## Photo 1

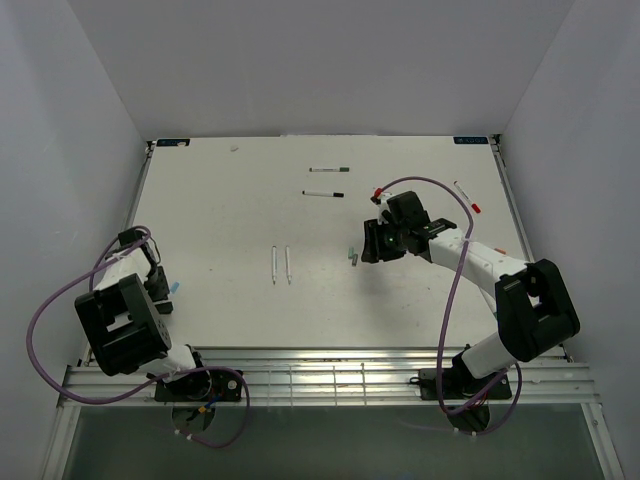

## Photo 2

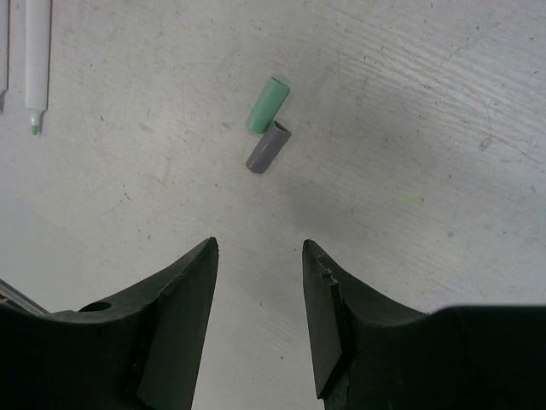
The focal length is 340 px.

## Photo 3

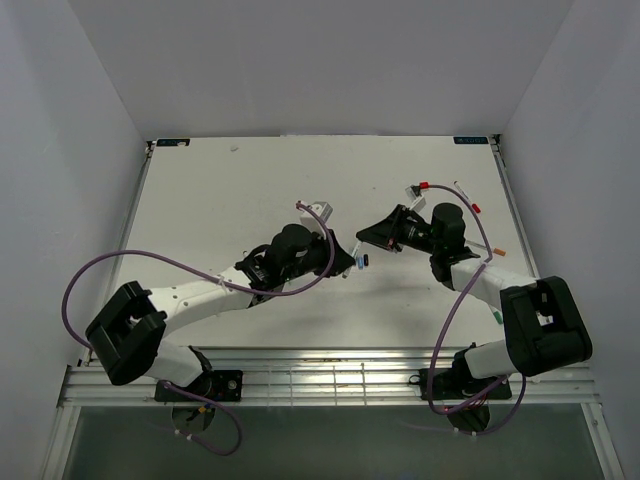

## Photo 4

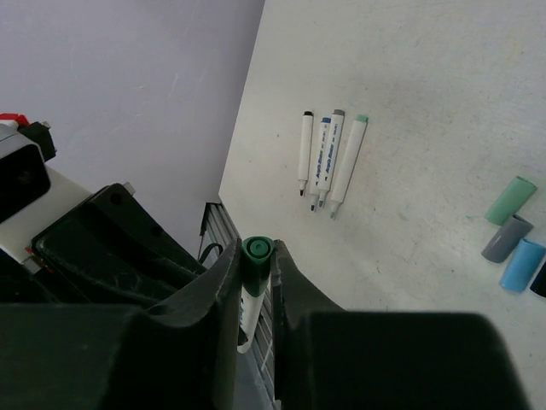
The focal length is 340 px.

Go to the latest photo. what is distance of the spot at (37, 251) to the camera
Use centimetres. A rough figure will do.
18 centimeters or so.
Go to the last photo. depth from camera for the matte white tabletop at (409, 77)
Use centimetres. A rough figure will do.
It's 30 centimeters away.
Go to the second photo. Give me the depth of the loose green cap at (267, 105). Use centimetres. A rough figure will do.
It's about 18 centimeters away.
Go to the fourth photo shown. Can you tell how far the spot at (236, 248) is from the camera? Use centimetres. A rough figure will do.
Somewhere near 13 centimeters.
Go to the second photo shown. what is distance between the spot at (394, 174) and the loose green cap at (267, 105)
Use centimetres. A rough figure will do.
Just about 8 centimeters.
